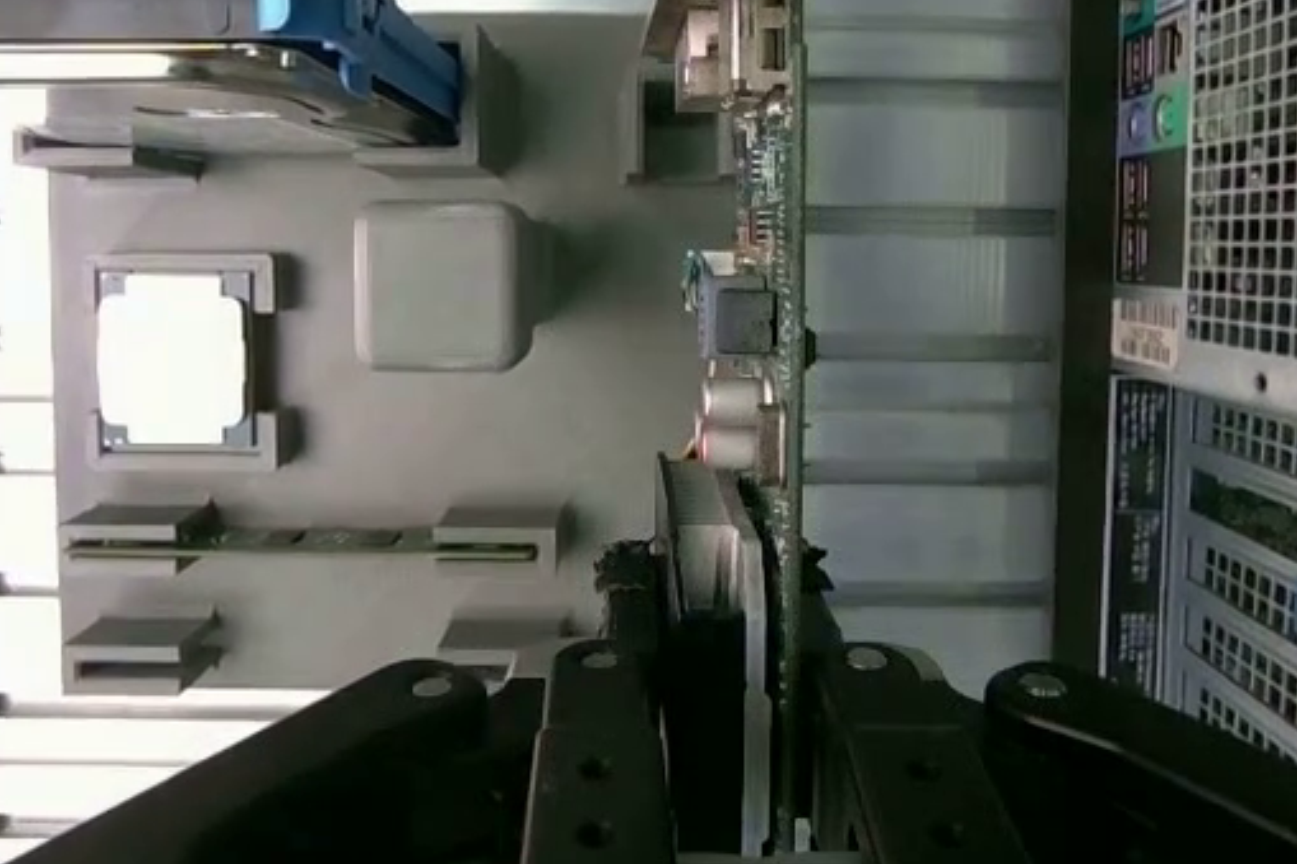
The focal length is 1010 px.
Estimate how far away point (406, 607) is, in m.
0.313
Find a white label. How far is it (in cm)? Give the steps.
Pixel: (1147, 319)
Edges: (1143, 364), (1148, 298)
Size in pixels = sqrt((1148 - 1143)**2 + (364 - 298)**2) = 66 px
Actual size ~ 1.9 cm
Distance from the camera = focal length * actual size / size in pixels = 1010 * 1.9 / 66 = 29.1 cm
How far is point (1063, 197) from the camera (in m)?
0.297
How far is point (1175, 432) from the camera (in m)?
0.299
